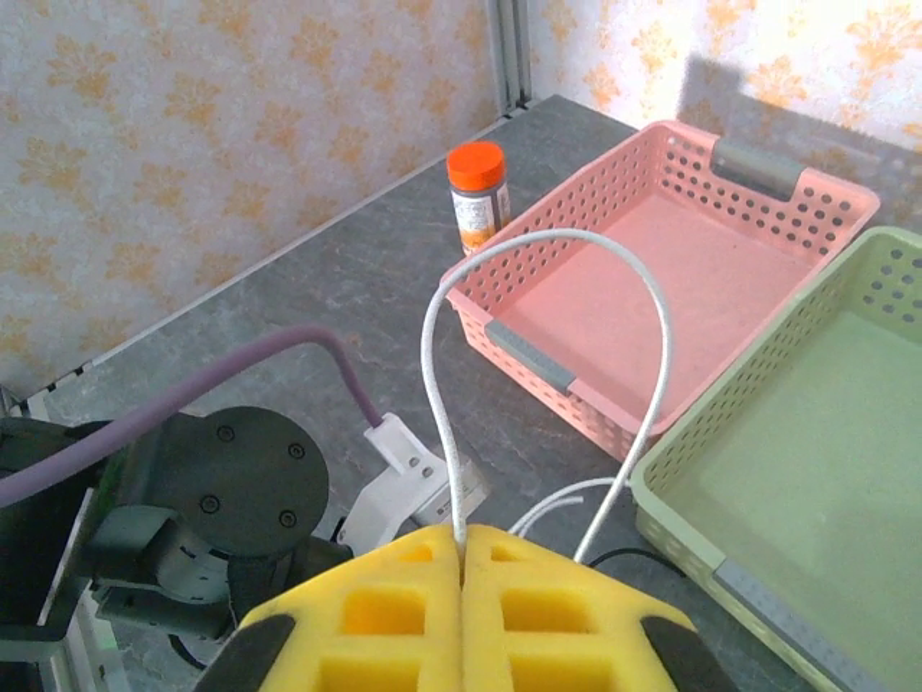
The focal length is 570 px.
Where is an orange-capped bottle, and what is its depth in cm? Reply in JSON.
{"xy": [479, 162], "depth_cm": 49.8}
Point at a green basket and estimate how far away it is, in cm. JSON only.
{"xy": [780, 493], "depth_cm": 38.1}
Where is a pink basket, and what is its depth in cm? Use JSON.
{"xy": [731, 224], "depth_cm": 53.9}
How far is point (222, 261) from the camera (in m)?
0.677
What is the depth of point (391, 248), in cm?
61.0
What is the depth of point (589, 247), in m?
0.557
